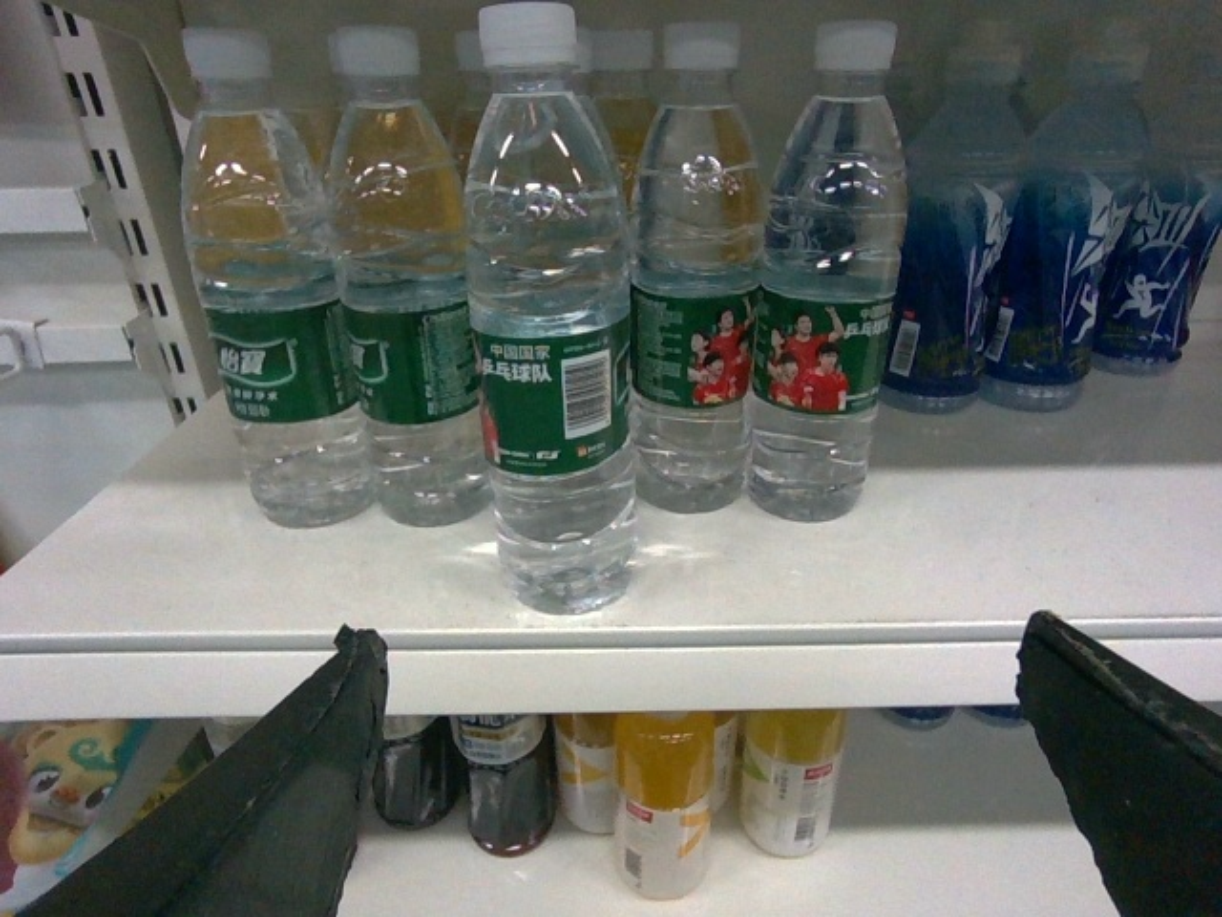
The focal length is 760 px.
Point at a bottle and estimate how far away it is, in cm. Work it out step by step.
Location: (252, 190)
Endpoints: (197, 286), (330, 264)
Apparent size = √((330 − 197)² + (286 − 264)²) = 135 px
True size ≈ 5.8 cm
Distance from the camera = focal length × true size / apparent size = 760 × 5.8 / 135 = 32.7 cm
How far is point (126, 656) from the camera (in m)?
0.318
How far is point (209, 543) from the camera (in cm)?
38.2
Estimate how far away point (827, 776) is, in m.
0.503
